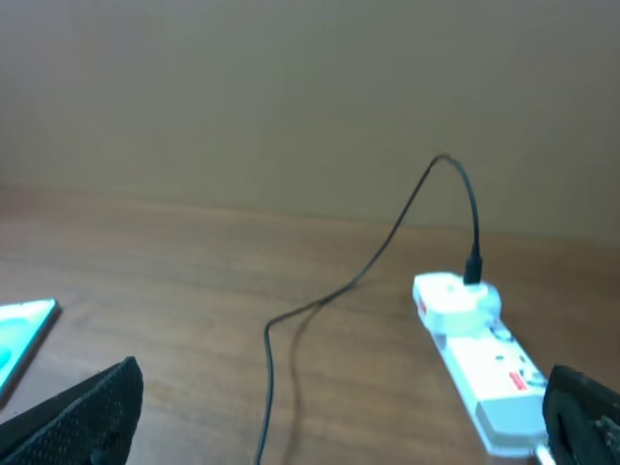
I'm trying to figure out if the spot at 39,433 or the spot at 262,248 is closer to the camera. Which?
=> spot at 39,433
closer one? the spot at 273,53 / the spot at 106,318
=> spot at 106,318
Range to the spot at 266,301 (centimeters)?
=> 46.2
Depth of the spot at 485,125 from the viewer (centimeters)?
=> 53.5
Based on this photo, what's the distance between the spot at 262,248 and the spot at 106,318 (centimeters)?
=> 20.6
How far back from the lens is the spot at 38,282 (centimeters)?
=> 51.9
how far between the spot at 38,282 and the spot at 39,433
(in centimeters)
=> 53.2
From the spot at 266,301, how far is the spot at 273,53 (centimeters)?
=> 35.1
